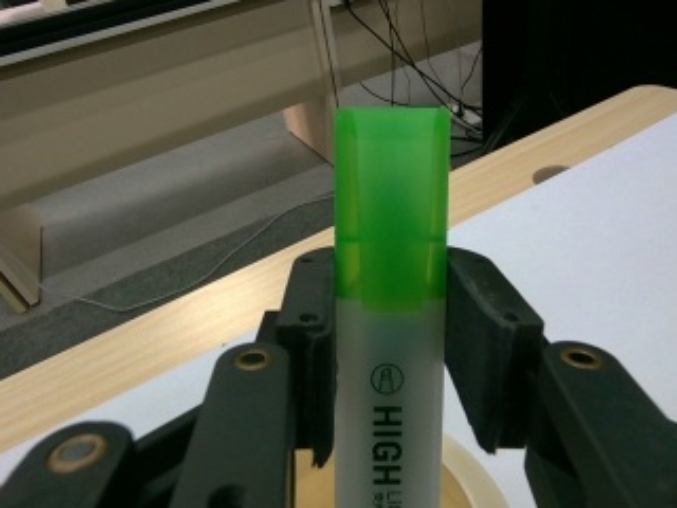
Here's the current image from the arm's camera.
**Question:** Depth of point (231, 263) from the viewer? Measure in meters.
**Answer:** 1.6

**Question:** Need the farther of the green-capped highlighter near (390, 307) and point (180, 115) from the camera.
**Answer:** point (180, 115)

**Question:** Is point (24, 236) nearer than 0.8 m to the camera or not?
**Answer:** No

